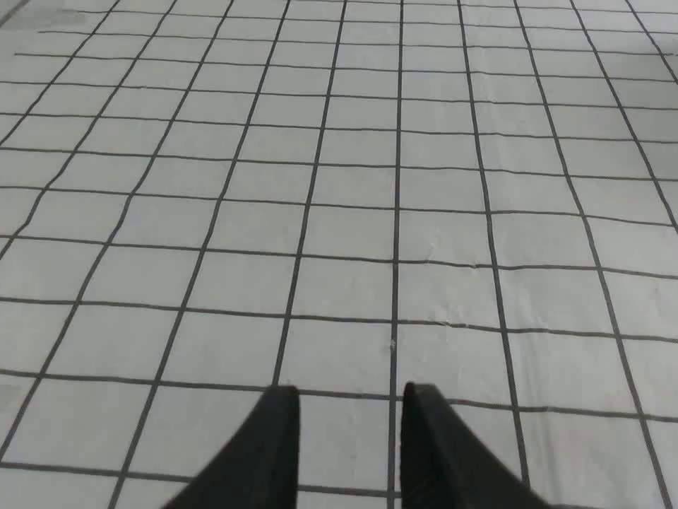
Prompt: Estimate depth: the point at [78, 170].
1) 78.8 cm
2) 36.5 cm
3) 16.9 cm
4) 7.8 cm
Response: 2)

Prompt: Need the closer of the point at [484, 420] and the point at [442, 59] to the camera.
1) the point at [484, 420]
2) the point at [442, 59]
Response: 1)

Prompt: Which of these is closer to the viewer: the point at [22, 235] or the point at [584, 423]?
1) the point at [584, 423]
2) the point at [22, 235]
Response: 1)

Prompt: How far does the point at [198, 33] lie from the point of view of this shot?
1) 435.1 cm
2) 50.1 cm
3) 211.6 cm
4) 103.0 cm
Response: 2)

Prompt: Tell me how far it is between the point at [78, 170] and the point at [660, 469].
1) 48.4 cm
2) 21.5 cm
3) 72.6 cm
4) 32.3 cm
Response: 4)

Prompt: distance the point at [584, 423] and the point at [442, 59]
1) 3.7 cm
2) 31.0 cm
3) 15.2 cm
4) 7.5 cm
Response: 2)

Prompt: What's the distance to the point at [660, 469] from the camera position?
1) 38.0 cm
2) 14.5 cm
3) 8.9 cm
4) 23.5 cm
Response: 4)

